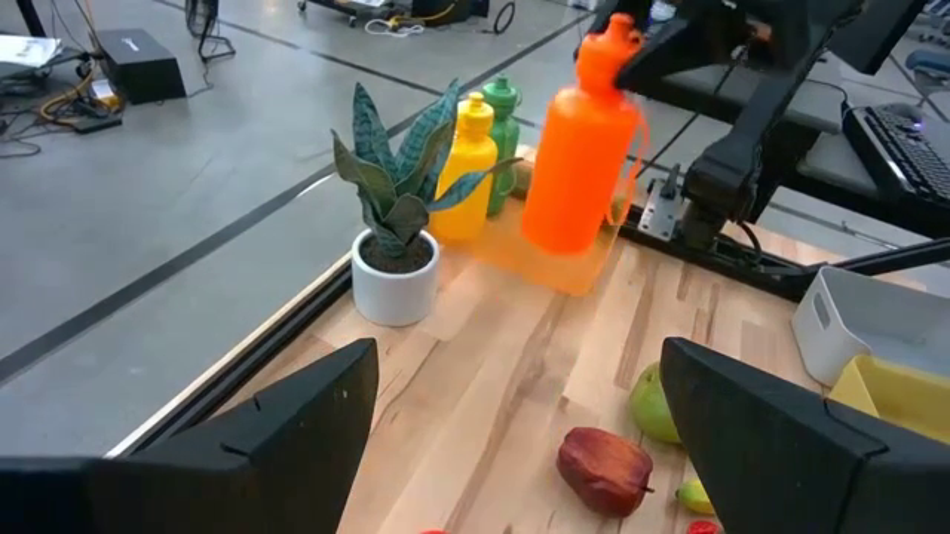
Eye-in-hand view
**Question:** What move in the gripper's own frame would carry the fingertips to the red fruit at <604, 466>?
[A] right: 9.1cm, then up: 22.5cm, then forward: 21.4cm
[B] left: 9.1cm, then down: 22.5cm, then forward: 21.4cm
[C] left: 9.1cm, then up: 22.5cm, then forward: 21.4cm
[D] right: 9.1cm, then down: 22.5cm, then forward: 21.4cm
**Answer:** D

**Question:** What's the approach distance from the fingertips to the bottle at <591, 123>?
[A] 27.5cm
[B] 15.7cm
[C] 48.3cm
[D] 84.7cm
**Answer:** A

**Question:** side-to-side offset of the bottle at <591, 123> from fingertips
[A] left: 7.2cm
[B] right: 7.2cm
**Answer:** B

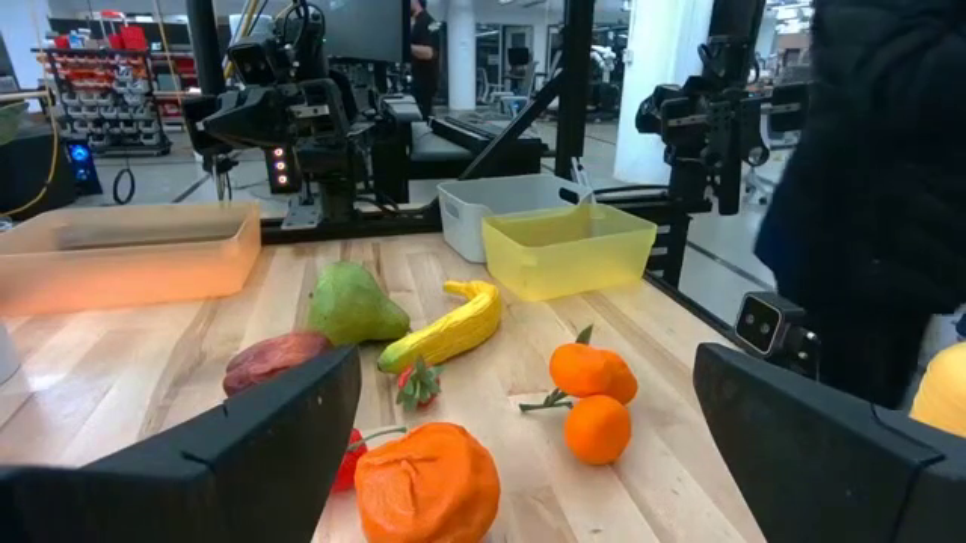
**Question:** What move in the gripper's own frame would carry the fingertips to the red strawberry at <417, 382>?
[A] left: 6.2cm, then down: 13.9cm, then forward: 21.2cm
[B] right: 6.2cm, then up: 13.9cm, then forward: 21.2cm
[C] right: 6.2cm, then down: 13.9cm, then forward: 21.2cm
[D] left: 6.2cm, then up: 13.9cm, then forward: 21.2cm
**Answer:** A

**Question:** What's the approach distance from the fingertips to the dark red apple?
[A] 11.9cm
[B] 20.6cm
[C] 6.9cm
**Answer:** B

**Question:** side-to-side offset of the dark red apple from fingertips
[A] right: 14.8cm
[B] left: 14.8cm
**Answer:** B

